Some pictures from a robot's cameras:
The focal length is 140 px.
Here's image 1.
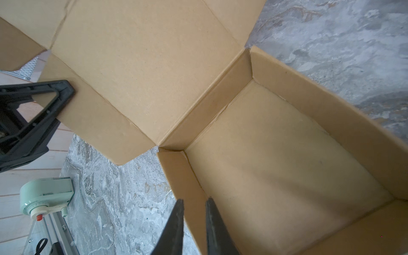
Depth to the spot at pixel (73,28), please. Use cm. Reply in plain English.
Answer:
Its depth is about 13.4 cm.
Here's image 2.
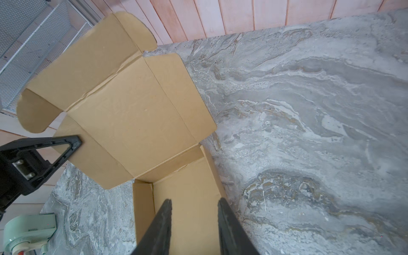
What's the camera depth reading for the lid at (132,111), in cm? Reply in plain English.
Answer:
It's roughly 20.5 cm from the lens.
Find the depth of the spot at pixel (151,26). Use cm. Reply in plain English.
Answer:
The depth is 50.3 cm.
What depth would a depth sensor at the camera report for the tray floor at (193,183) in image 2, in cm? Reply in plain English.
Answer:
That's 27.4 cm.
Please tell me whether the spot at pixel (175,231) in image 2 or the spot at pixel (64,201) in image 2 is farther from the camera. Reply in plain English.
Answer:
The spot at pixel (64,201) in image 2 is the more distant one.
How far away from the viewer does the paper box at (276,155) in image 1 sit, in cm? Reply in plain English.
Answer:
That's 15.4 cm.
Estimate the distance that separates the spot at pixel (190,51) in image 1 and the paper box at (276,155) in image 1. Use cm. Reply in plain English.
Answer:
Around 13.6 cm, point to point.
